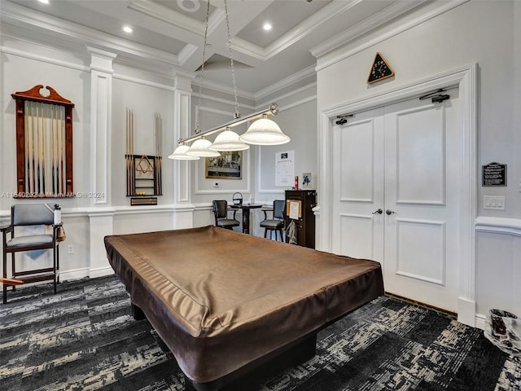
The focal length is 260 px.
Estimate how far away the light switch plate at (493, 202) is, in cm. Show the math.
Endpoints: (482, 202), (505, 203)
Real size ≈ 19.5 cm
Size in pixels = sqrt((505 - 482)^2 + (203 - 202)^2) = 23 px
Depth = focal length * real size / size in pixels = 260 * 19.5 / 23 = 220.4 cm
